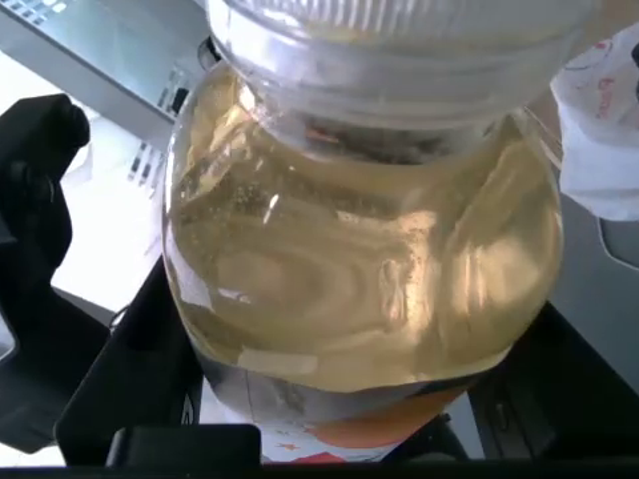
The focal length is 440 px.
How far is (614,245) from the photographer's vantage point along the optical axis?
1280 mm

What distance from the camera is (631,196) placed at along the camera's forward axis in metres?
0.520

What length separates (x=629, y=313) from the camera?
1.163 meters

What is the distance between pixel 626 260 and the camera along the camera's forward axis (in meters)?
1.236

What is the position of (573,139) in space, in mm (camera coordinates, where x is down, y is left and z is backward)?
(-123, -307, -553)

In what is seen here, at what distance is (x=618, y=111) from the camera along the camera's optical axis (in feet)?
1.924

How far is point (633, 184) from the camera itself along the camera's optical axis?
20.17 inches

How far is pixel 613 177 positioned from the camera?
52.4 cm

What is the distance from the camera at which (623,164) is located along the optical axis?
1.670 feet

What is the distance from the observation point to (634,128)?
0.574 metres
